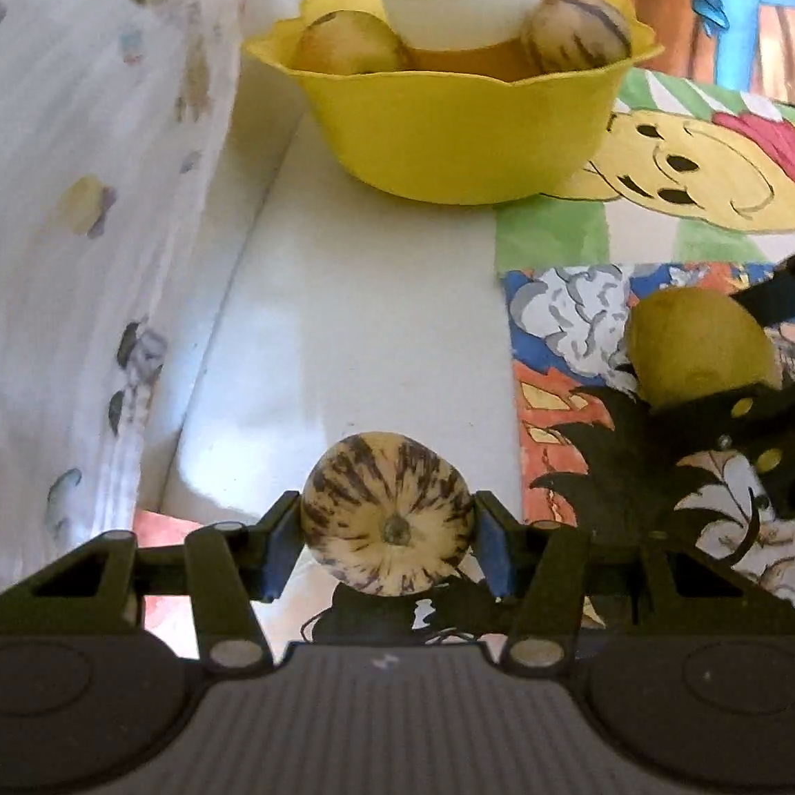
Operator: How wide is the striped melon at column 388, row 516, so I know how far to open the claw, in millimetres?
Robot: 45 mm
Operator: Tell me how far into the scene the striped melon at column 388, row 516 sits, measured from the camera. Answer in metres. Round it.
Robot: 0.13 m
